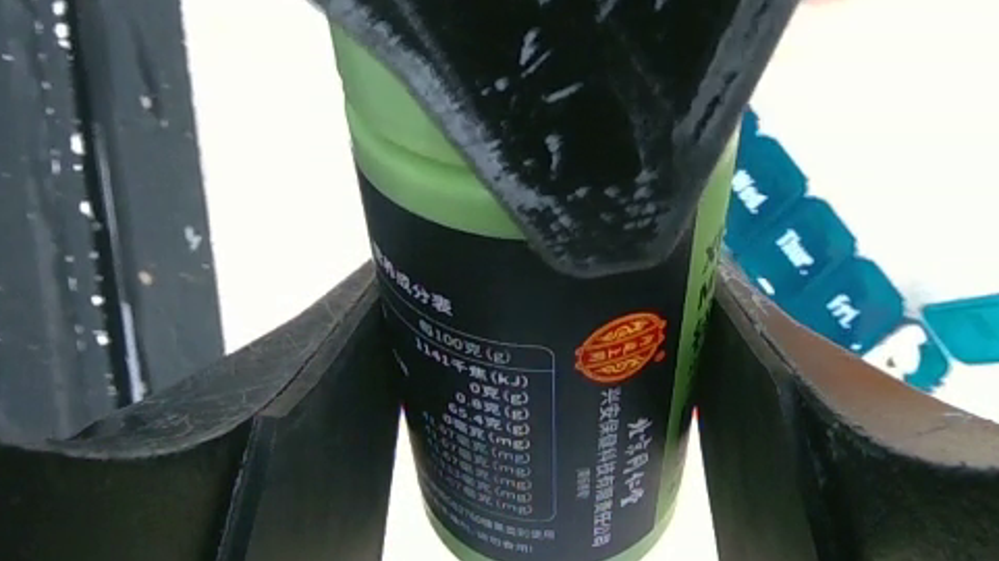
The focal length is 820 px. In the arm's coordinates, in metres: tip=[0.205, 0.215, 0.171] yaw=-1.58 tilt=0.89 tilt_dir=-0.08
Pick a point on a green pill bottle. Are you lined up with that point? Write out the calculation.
Green pill bottle: at (549, 379)
Going straight down, the gripper lands at: (550, 273)
Error right in the image ≈ -0.004 m
Error up in the image ≈ -0.008 m
Image right, in the arm's axes = (cos(yaw), sin(yaw)) = (cos(-1.58), sin(-1.58)) = (-0.009, -1.000)
Image up, in the arm's axes = (-sin(yaw), cos(yaw)) = (1.000, -0.009)
Move = error right × image right + error up × image up = -0.004 × (-0.009, -1.000) + (-0.008) × (1.000, -0.009) = (-0.008, 0.004) m
New position = tip + move = (0.205, 0.215) + (-0.008, 0.004) = (0.197, 0.219) m
Length of the move = √((-0.008)² + 0.004²) = 0.009 m
Lined up (within 0.02 m)? 0.009 < 0.02, so yes
